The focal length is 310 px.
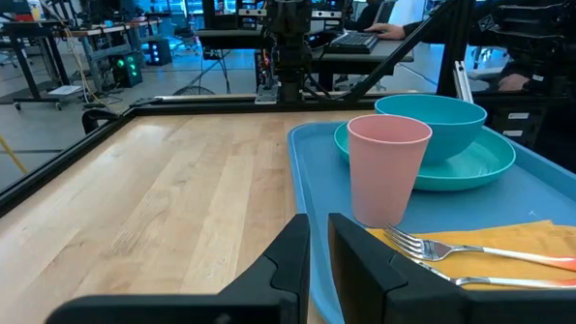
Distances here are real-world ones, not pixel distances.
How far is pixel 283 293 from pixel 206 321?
0.024m

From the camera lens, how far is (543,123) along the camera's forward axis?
810 mm

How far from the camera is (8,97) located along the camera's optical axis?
13.648 feet

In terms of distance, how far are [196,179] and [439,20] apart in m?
0.610

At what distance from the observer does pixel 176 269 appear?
0.304 meters

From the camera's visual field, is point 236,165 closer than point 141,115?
Yes

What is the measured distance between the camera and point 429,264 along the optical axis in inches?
11.70

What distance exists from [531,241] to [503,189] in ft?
0.392

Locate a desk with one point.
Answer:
[392,49]

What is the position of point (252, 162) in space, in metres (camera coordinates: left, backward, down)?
(0.059, -0.517, 0.000)

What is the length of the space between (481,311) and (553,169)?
1.655ft

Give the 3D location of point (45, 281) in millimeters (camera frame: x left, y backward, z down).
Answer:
(231, -291, 114)

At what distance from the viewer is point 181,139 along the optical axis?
0.605m

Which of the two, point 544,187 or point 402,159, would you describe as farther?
point 544,187

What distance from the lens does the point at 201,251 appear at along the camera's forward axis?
0.325 metres

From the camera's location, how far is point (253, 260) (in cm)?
31.3

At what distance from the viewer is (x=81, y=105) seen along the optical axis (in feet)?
13.310

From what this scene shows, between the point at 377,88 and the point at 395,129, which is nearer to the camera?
the point at 395,129
